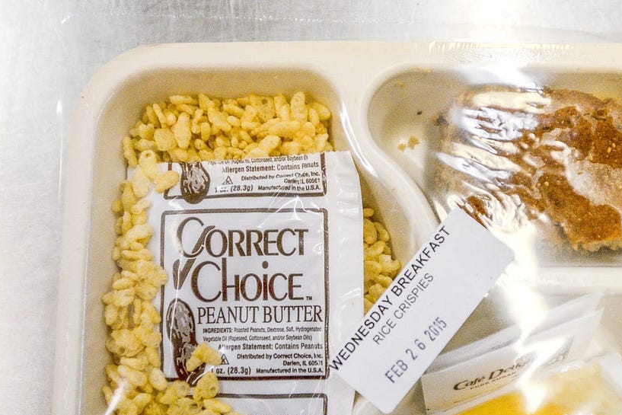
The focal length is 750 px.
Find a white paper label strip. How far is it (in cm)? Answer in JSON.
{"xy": [420, 311], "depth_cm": 24.1}
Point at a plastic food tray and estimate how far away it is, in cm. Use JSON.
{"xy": [393, 183], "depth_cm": 25.4}
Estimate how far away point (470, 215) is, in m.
0.251
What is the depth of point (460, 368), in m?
0.245
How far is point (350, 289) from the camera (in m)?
0.248
